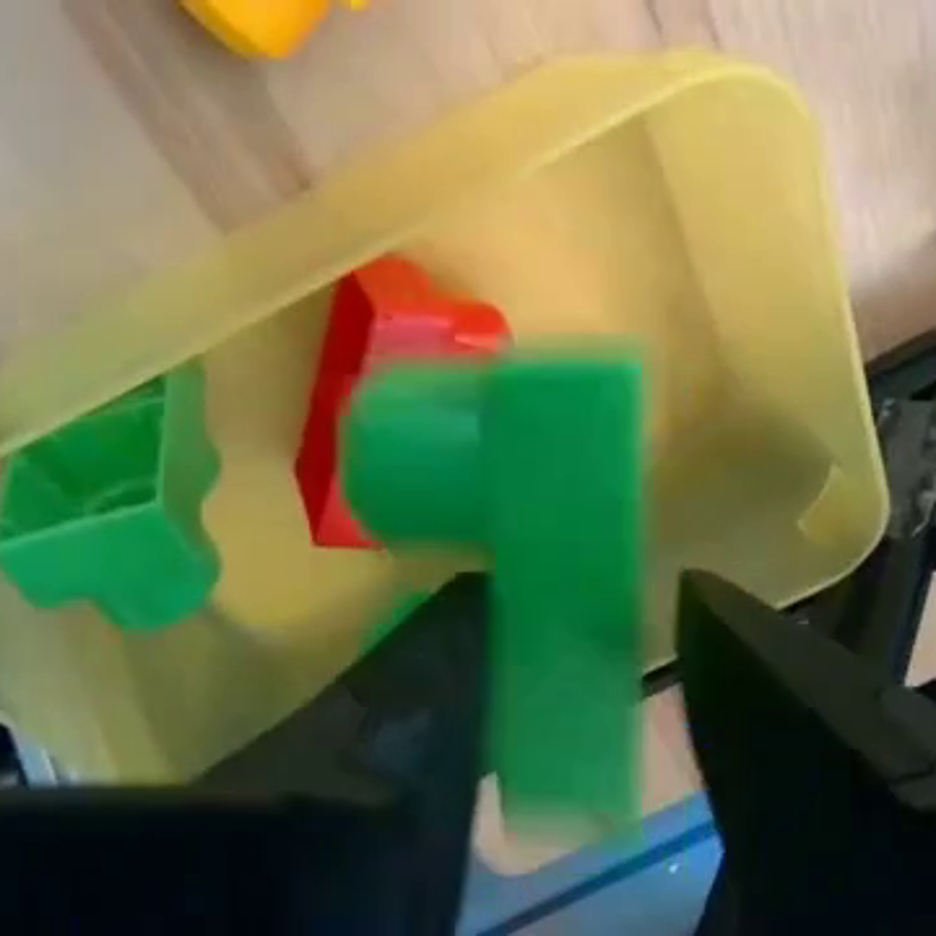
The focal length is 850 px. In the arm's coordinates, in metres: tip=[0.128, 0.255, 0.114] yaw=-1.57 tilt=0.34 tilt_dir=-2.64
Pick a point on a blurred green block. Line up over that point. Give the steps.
Blurred green block: pixel (534, 573)
Going straight down, the gripper lands at: (596, 611)
Offset right in the image ≈ -0.009 m
Offset up in the image ≈ 0.010 m
Image right, in the arm's axes = (cos(yaw), sin(yaw)) = (cos(-1.57), sin(-1.57)) = (0.001, -1.000)
Image up, in the arm's axes = (-sin(yaw), cos(yaw)) = (1.000, 0.001)
Move = offset right × image right + offset up × image up = -0.009 × (0.001, -1.000) + 0.010 × (1.000, 0.001) = (0.010, 0.009) m
Target = tip + move = (0.128, 0.255) + (0.010, 0.009) = (0.138, 0.264) m
Distance to move = √(0.010² + 0.009²) = 0.013 m
Lined up before the move (within 0.02 m)? 0.013 < 0.02, so yes
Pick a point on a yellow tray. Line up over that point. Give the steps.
Yellow tray: pixel (726, 287)
Going straight down, the gripper lands at: (596, 611)
Offset right in the image ≈ 0.061 m
Offset up in the image ≈ -0.011 m (measured parallel to the ground, though from here the point appears above the landing spot)
Image right, in the arm's axes = (cos(yaw), sin(yaw)) = (cos(-1.57), sin(-1.57)) = (0.001, -1.000)
Image up, in the arm's axes = (-sin(yaw), cos(yaw)) = (1.000, 0.001)
Move = offset right × image right + offset up × image up = 0.061 × (0.001, -1.000) + (-0.011) × (1.000, 0.001) = (-0.011, -0.061) m
Target = tip + move = (0.128, 0.255) + (-0.011, -0.061) = (0.117, 0.194) m
Distance to move = √((-0.011)² + (-0.061)²) = 0.062 m
Lined up before the move (within 0.02 m)? 0.062 ≥ 0.02, so no
